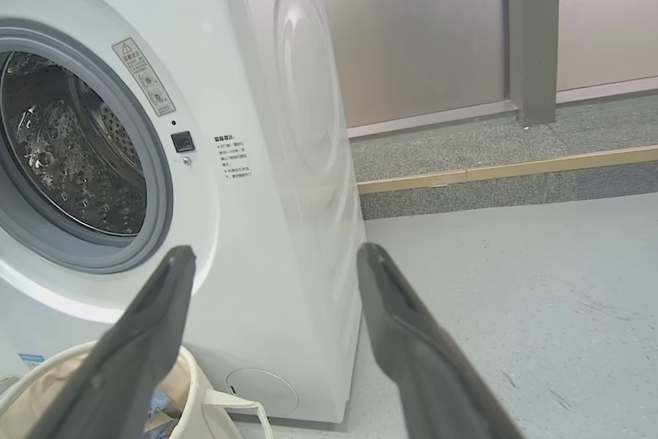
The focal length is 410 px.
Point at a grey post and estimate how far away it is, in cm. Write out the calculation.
Location: (530, 9)
Edge pixels: (506, 13), (558, 12)
Apparent span = sqrt((558 - 506)**2 + (13 - 12)**2) = 52 px
Actual span ~ 12.5 cm
Depth = focal length * actual span / apparent span = 410 * 12.5 / 52 = 98.6 cm
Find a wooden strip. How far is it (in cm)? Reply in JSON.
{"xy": [577, 161], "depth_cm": 93.7}
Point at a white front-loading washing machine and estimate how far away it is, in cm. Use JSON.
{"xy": [279, 150], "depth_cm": 44.2}
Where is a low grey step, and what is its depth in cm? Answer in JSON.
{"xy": [494, 137], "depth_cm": 113.4}
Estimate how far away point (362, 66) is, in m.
1.268
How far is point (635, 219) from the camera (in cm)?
85.4
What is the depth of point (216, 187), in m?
0.442
